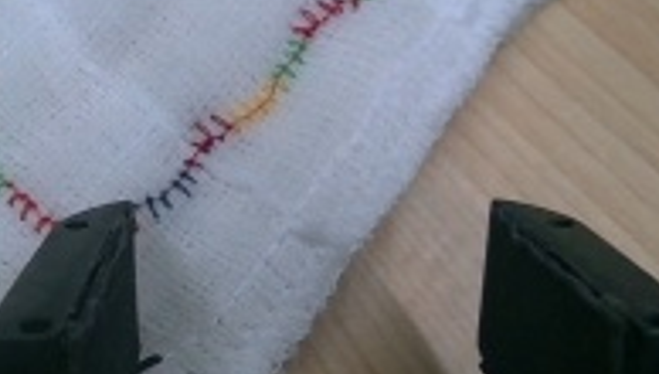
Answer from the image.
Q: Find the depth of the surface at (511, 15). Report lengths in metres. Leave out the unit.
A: 0.143
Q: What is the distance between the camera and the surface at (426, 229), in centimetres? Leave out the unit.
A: 12.5
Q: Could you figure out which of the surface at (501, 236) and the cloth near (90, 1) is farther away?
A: cloth near (90, 1)
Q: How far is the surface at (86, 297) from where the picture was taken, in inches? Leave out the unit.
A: 2.8
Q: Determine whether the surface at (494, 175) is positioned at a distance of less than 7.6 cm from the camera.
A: No.
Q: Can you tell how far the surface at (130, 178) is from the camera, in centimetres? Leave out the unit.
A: 10.1
